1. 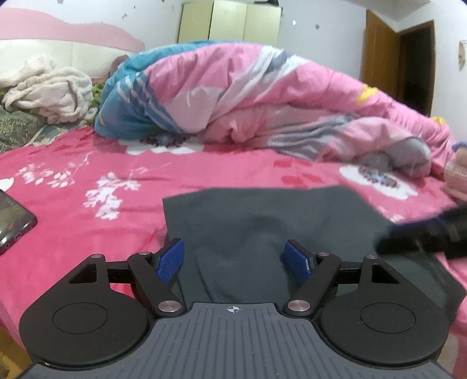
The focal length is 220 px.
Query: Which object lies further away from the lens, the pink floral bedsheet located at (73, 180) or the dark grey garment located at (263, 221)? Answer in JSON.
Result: {"answer": "pink floral bedsheet"}
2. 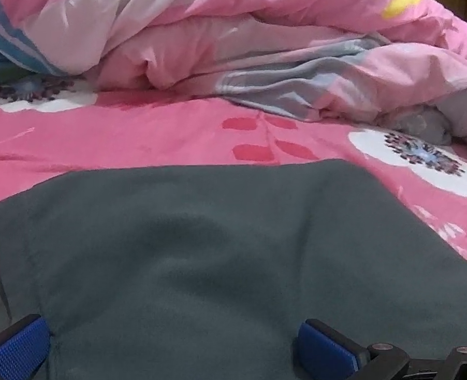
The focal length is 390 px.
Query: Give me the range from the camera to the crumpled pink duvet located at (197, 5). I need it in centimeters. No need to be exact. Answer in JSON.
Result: {"answer_cm": 45}
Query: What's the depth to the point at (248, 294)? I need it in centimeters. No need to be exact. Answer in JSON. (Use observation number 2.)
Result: {"answer_cm": 15}
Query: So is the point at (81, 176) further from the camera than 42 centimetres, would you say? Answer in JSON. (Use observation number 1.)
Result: {"answer": false}
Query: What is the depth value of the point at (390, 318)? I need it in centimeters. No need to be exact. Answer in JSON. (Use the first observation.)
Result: {"answer_cm": 5}
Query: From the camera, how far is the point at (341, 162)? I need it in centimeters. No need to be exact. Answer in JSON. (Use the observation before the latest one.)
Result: {"answer_cm": 55}
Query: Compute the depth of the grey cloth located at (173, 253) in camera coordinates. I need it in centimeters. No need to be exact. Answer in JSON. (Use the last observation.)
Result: {"answer_cm": 15}
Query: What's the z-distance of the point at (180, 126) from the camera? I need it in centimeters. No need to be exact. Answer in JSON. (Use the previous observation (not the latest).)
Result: {"answer_cm": 49}
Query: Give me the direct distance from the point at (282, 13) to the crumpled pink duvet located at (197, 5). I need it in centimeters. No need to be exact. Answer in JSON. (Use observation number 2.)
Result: {"answer_cm": 12}
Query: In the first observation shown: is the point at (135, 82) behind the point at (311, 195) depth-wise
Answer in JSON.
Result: {"answer": true}
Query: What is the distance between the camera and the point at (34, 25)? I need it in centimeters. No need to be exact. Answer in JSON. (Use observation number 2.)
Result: {"answer_cm": 39}
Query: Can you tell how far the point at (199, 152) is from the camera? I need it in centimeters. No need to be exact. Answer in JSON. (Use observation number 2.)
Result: {"answer_cm": 36}
